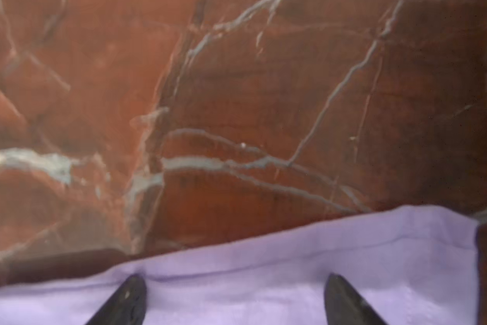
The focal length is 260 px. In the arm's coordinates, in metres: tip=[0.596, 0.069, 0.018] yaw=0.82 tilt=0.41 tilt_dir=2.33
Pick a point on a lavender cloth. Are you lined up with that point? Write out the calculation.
Lavender cloth: pixel (235, 297)
Where the gripper would land: (229, 279)
Gap right in the image ≈ 0.002 m
Gap up in the image ≈ -0.006 m
Image right, in the arm's axes = (cos(yaw), sin(yaw)) = (cos(0.82), sin(0.82)) = (0.682, 0.731)
Image up, in the arm's axes = (-sin(yaw), cos(yaw)) = (-0.731, 0.682)
Move = gap right × image right + gap up × image up = 0.002 × (0.682, 0.731) + (-0.006) × (-0.731, 0.682) = (0.006, -0.003) m
New position = tip + move = (0.596, 0.069) + (0.006, -0.003) = (0.602, 0.066) m
Distance to move = √(0.006² + (-0.003)²) = 0.007 m
Lined up (within 0.02 m)? 0.007 < 0.02, so yes
